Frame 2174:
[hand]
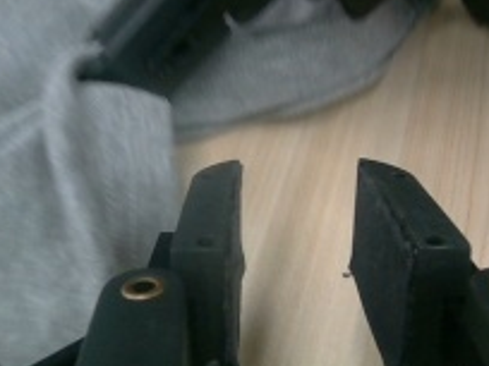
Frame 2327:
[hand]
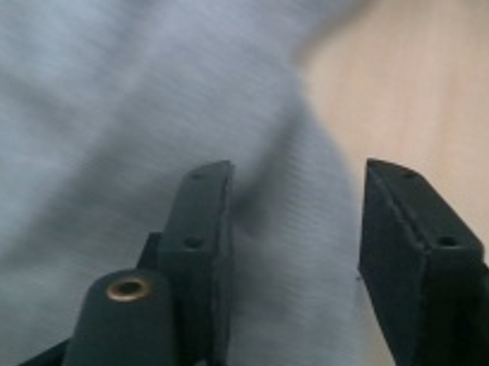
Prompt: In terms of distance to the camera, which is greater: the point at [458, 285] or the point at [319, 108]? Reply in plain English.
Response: The point at [319, 108] is the more distant one.

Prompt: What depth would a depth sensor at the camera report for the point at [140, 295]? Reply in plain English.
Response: Looks like 68 millimeters.

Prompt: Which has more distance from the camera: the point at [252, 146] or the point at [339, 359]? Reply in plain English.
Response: I'd go with the point at [252, 146].

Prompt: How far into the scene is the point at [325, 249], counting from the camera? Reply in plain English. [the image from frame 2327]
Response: Looks like 120 millimeters.

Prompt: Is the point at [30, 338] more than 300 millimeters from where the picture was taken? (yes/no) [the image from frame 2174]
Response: No

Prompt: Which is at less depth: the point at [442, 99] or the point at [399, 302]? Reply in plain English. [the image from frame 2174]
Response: That would be the point at [399, 302].

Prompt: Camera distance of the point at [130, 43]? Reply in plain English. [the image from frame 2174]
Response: That's 140 millimeters.

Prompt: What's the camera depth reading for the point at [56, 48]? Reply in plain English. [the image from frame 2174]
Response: About 171 millimeters.

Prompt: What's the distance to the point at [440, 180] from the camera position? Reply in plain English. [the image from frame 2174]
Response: It's 161 millimeters away.

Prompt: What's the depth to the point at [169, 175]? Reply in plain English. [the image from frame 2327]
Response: Somewhere near 121 millimeters.

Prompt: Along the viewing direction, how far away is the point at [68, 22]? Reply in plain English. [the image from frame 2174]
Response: Its depth is about 176 millimeters.

